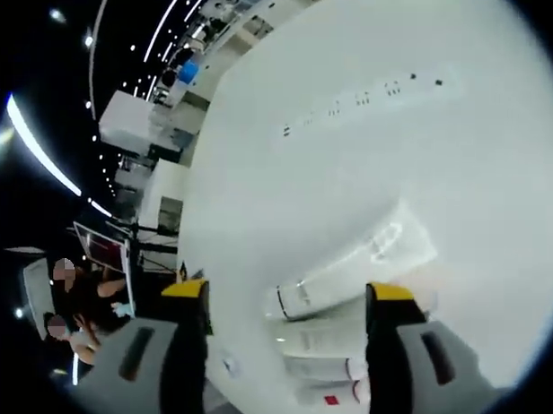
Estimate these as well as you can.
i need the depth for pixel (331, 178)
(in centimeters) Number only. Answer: 26.7
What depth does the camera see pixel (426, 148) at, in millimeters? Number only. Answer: 164
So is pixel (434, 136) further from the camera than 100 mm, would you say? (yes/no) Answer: Yes
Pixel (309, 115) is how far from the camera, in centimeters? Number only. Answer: 36.2
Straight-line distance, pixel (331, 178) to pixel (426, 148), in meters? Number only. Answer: 0.145
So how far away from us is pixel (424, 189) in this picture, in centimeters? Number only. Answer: 15.9
